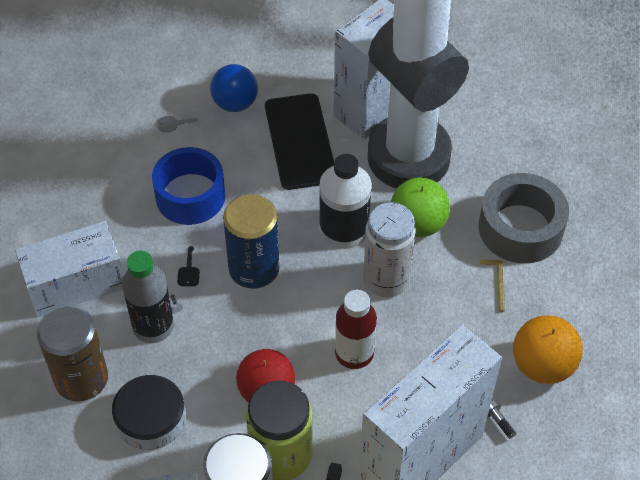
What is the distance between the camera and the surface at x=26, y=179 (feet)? 5.6
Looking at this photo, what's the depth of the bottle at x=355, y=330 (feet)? 4.8
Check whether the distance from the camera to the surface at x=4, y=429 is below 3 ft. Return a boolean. false
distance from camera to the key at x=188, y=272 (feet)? 5.3
